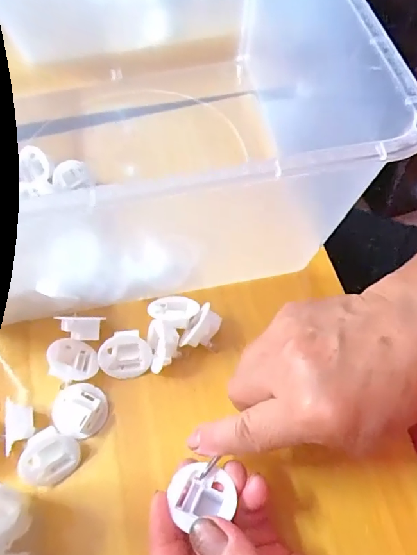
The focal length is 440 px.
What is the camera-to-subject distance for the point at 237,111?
40.0cm

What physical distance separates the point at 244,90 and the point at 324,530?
0.363 meters

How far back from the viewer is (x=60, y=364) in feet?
0.900

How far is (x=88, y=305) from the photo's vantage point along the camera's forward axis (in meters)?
0.303

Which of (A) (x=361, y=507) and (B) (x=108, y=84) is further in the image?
(B) (x=108, y=84)

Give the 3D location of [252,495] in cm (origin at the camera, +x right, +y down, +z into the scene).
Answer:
(2.2, 10.7, 21.5)

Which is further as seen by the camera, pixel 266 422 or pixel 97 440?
pixel 97 440

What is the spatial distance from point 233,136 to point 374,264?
16.0 cm

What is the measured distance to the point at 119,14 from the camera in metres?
0.485

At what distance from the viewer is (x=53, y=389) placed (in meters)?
0.286

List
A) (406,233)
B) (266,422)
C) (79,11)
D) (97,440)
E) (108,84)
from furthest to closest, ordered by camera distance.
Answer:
(79,11), (108,84), (406,233), (97,440), (266,422)

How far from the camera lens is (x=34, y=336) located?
0.302 meters

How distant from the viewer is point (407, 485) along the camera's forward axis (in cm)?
24.7

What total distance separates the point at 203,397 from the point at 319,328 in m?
0.105

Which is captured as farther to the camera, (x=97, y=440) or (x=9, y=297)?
(x=9, y=297)

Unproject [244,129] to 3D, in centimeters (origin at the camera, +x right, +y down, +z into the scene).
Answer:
(3.1, -13.0, 38.6)

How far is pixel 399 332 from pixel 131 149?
0.852 feet

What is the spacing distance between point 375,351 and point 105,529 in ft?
0.581

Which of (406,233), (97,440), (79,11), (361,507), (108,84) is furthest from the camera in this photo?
(79,11)

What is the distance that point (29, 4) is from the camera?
516mm

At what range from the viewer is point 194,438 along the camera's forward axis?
23.1 centimetres

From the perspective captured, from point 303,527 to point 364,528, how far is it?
0.033 meters

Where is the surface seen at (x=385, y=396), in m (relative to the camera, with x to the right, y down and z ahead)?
(0.076, 0.051, 0.189)
